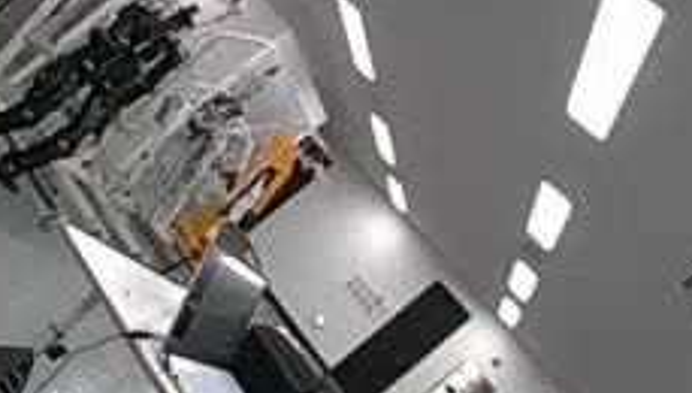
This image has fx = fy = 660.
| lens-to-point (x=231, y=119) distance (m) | 4.67 |
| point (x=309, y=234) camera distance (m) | 8.42 |
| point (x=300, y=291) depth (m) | 8.30 |
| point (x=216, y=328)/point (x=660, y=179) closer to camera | point (x=216, y=328) |
